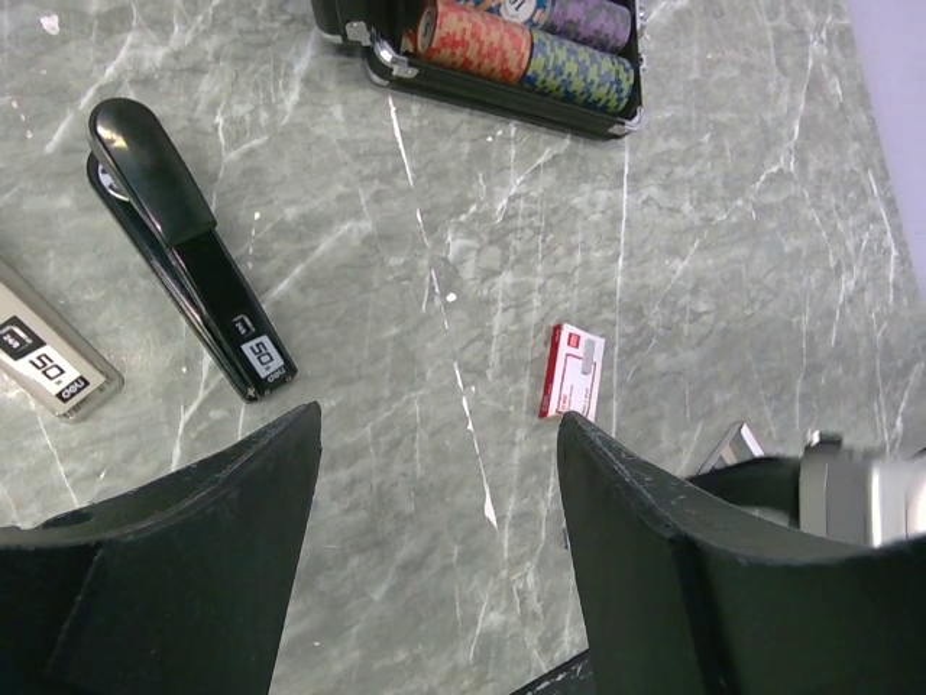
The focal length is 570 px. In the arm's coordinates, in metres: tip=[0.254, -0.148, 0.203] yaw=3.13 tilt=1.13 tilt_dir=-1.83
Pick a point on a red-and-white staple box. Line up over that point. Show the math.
Red-and-white staple box: at (575, 371)
Spot straight below the gripper: (296, 437)
Gap right in the image ≈ 0.183 m
Gap up in the image ≈ 0.050 m
Image right, in the arm's axes = (cos(yaw), sin(yaw)) = (cos(3.13), sin(3.13)) = (-1.000, 0.012)
Image up, in the arm's axes = (-sin(yaw), cos(yaw)) = (-0.012, -1.000)
Move = gap right · image right + gap up · image up = 0.183 · (-1.000, 0.012) + 0.050 · (-0.012, -1.000) = (-0.184, -0.048) m
Goal = tip + move = (0.254, -0.148) + (-0.184, -0.048) = (0.070, -0.196) m
Distance to move = √((-0.184)² + (-0.048)²) = 0.190 m
Lined up to begin with (within 0.02 m)? 0.190 ≥ 0.02, so no
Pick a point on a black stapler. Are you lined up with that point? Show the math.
Black stapler: at (190, 246)
Spot straight below the gripper: (296, 437)
Gap right in the image ≈ -0.064 m
Gap up in the image ≈ 0.081 m
Image right, in the arm's axes = (cos(yaw), sin(yaw)) = (cos(3.13), sin(3.13)) = (-1.000, 0.012)
Image up, in the arm's axes = (-sin(yaw), cos(yaw)) = (-0.012, -1.000)
Move = gap right · image right + gap up · image up = -0.064 · (-1.000, 0.012) + 0.081 · (-0.012, -1.000) = (0.063, -0.082) m
Goal = tip + move = (0.254, -0.148) + (0.063, -0.082) = (0.317, -0.230) m
Distance to move = √(0.063² + (-0.082)²) = 0.103 m
Lined up (within 0.02 m)? 0.103 ≥ 0.02, so no
